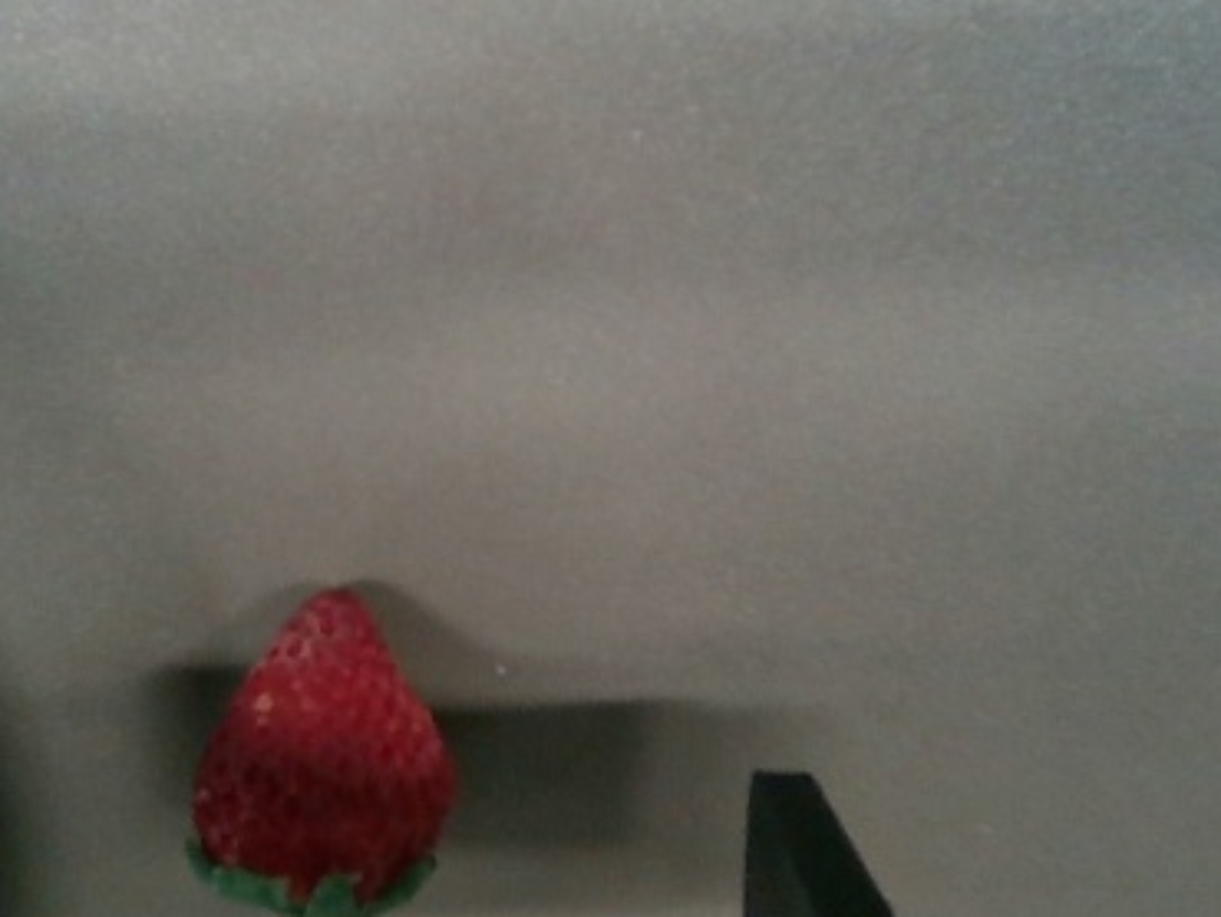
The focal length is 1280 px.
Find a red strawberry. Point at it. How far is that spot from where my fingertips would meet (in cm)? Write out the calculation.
Where the fingertips would meet: at (372, 844), depth ≈ 16.4 cm
Red strawberry: at (325, 763), depth ≈ 14.6 cm
Forward = object depth − fingertip depth = 14.6 − 16.4 = -1.8 cm
Right of the fingertips ≈ -0.4 cm
Down from the fingertips ≈ -1.6 cm
Distance = √(forward² + right² + down²) = √((-1.8)² + (-0.4)² + (-1.6)²) = 2.4 cm
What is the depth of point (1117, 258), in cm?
14.5
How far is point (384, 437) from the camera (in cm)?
15.6
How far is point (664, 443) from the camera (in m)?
0.15
